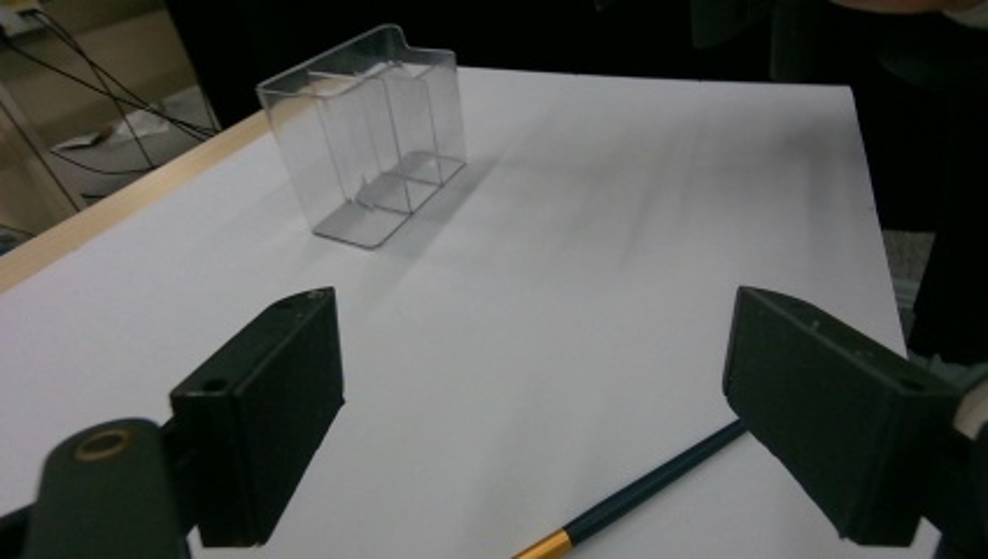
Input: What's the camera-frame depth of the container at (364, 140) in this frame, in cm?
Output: 29.0 centimetres
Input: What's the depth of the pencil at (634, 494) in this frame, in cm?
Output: 19.2 centimetres
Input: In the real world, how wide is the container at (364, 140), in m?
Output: 0.128 metres
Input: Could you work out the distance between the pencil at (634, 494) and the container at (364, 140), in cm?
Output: 22.8 centimetres
